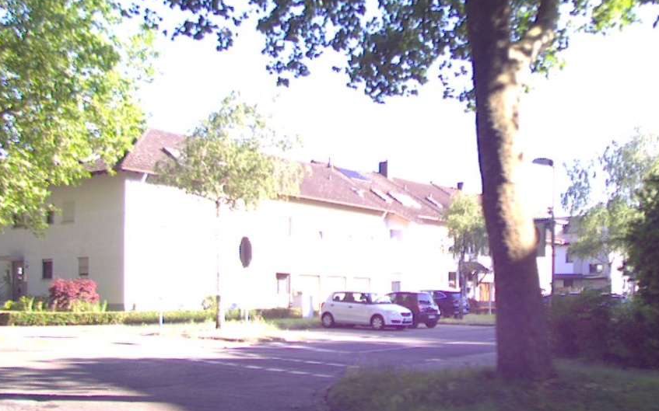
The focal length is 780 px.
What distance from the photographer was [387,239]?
5133cm

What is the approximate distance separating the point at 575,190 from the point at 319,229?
73.5 ft

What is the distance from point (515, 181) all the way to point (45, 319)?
2644cm

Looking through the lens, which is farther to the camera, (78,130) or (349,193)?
(349,193)

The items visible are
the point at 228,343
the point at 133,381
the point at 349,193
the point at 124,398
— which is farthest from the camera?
the point at 349,193

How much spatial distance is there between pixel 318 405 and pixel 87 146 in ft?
63.6

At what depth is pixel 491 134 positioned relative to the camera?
29.6 feet

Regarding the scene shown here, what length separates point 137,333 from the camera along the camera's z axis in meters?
26.7

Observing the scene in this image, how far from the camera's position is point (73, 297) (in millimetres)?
32889

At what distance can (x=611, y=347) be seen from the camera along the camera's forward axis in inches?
551

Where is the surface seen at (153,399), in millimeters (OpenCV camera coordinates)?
(-2384, 2578, 10498)

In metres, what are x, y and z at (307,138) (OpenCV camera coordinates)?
(-0.68, -2.08, 25.65)

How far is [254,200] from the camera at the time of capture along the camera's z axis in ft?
77.5

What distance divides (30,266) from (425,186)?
3538 centimetres

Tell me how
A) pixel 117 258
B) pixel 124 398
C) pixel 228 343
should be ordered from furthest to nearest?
pixel 117 258 → pixel 228 343 → pixel 124 398

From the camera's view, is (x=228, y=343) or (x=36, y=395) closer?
(x=36, y=395)

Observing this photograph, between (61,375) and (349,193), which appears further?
(349,193)

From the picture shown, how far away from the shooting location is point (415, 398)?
27.9 feet

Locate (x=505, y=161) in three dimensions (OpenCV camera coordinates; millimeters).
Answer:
(2036, -492, 8942)

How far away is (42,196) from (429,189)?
46168 millimetres

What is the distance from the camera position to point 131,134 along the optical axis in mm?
27244

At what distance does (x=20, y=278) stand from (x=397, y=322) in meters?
22.7

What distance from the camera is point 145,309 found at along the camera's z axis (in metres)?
36.1
